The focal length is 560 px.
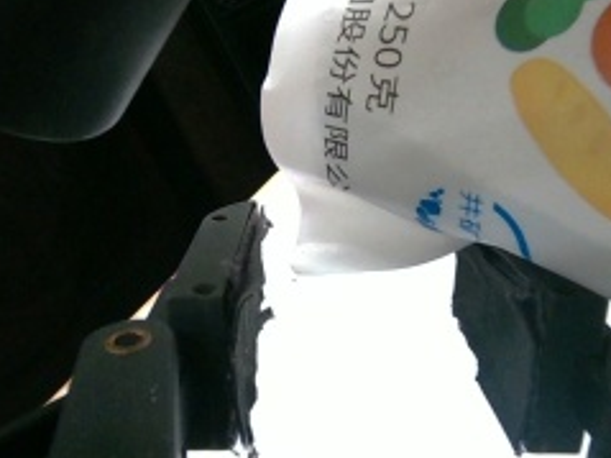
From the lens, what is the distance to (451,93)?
7.9 cm

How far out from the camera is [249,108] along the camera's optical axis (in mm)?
1451

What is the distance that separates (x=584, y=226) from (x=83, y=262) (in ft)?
3.80

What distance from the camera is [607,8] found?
6.5 centimetres

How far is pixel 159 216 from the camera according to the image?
4.229 feet

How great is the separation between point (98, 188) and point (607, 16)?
3.974 ft

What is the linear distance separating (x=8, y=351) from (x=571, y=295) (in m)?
1.12

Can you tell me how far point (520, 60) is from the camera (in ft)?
0.24

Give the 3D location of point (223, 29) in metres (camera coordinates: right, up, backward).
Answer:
(-0.205, 0.501, -1.383)

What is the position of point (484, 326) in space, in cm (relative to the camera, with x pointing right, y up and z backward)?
(3.0, -1.6, -9.2)

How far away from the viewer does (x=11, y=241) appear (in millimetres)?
1032

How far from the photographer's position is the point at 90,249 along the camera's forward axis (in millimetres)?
1136

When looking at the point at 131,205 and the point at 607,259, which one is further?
the point at 131,205

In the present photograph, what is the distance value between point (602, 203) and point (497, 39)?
2.6 centimetres

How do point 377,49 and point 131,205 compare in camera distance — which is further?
point 131,205

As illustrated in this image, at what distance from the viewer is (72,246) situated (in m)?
1.11

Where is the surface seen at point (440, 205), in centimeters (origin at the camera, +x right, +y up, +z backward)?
(2.1, 0.4, -8.5)

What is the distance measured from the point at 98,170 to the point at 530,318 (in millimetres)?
1216

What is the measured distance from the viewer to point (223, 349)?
0.260 feet

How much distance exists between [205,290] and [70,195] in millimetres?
1146

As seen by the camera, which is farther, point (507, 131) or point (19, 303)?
point (19, 303)
